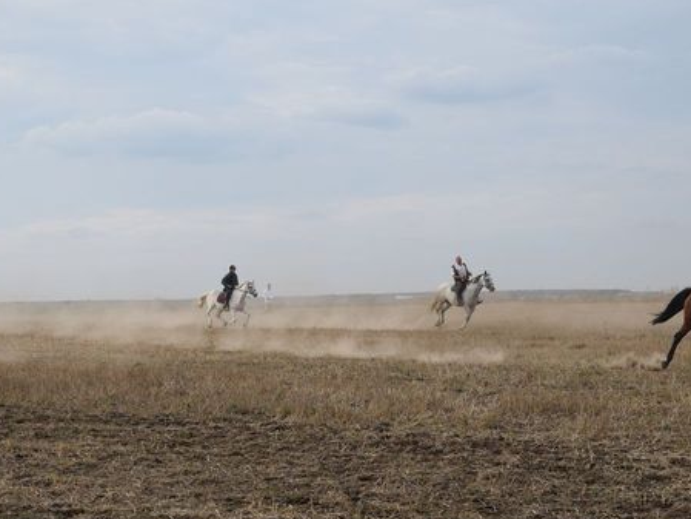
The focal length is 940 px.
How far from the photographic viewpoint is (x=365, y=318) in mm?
56886

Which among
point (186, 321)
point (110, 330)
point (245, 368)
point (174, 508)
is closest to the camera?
point (174, 508)

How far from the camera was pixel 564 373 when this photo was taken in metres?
19.7

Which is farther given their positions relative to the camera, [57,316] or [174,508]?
[57,316]

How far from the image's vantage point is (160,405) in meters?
15.3

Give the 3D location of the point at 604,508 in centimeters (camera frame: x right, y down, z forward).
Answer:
(242, 234, 855)

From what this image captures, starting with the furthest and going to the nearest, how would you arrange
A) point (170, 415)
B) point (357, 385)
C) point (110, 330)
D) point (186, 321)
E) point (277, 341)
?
point (186, 321)
point (110, 330)
point (277, 341)
point (357, 385)
point (170, 415)

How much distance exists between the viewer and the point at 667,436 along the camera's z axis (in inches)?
464

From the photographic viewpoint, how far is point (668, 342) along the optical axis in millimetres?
30784

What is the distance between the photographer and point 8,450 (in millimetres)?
11810

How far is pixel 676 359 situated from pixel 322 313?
39967mm

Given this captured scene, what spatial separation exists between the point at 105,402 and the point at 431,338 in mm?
19773

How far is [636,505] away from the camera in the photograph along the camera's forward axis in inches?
341

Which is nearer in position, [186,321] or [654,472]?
[654,472]

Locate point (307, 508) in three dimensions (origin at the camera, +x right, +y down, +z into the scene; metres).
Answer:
(-0.36, 2.36, 8.78)

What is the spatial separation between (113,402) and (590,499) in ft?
30.7

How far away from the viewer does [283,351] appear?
91.3 feet

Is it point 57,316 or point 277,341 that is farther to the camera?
point 57,316

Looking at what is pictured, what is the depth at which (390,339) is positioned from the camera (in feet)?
111

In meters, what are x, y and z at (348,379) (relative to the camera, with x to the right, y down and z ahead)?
(0.07, 2.40, 18.56)

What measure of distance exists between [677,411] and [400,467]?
213 inches

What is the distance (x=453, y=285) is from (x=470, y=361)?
18563 mm

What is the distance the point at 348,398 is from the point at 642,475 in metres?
6.64
